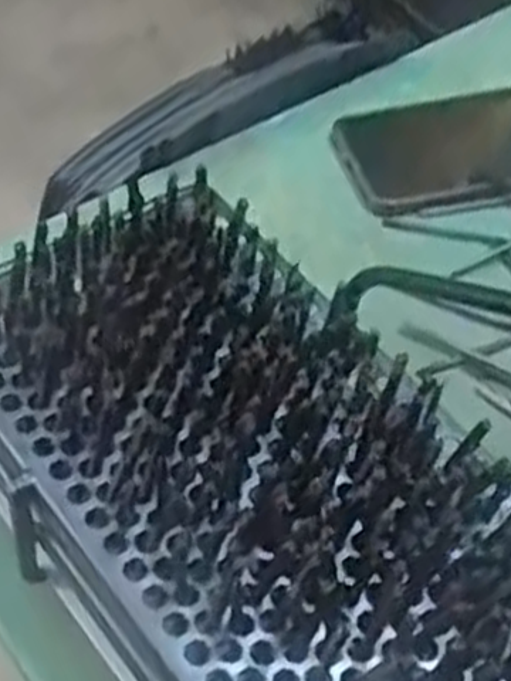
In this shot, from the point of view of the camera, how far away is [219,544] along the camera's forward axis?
0.34 meters

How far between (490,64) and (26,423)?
0.42m

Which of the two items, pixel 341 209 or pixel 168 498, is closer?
pixel 168 498

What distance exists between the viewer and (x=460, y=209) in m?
0.58

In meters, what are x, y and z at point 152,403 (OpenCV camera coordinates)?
(-0.037, 0.023, 0.361)

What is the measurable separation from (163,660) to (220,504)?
2.25 inches

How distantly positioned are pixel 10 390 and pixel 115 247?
0.222ft

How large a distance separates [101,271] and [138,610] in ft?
0.43

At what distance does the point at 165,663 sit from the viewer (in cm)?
31.3

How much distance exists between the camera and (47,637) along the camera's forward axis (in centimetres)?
39.1

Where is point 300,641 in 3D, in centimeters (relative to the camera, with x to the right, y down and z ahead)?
(1.4, 9.6, 31.8)

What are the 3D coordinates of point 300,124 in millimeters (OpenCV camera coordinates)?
(26, -125, 609)

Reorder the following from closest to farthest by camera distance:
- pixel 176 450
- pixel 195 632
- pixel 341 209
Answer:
pixel 195 632
pixel 176 450
pixel 341 209

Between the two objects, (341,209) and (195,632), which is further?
(341,209)

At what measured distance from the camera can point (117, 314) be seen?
1.235ft

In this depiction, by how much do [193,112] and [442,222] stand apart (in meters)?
0.15

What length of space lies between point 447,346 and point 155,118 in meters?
0.22

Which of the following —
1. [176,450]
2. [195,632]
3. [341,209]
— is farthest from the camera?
[341,209]

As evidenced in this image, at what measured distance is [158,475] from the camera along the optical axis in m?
0.35

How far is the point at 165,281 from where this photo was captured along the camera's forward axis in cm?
38.3

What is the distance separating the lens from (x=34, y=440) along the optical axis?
1.172ft

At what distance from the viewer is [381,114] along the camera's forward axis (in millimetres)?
612
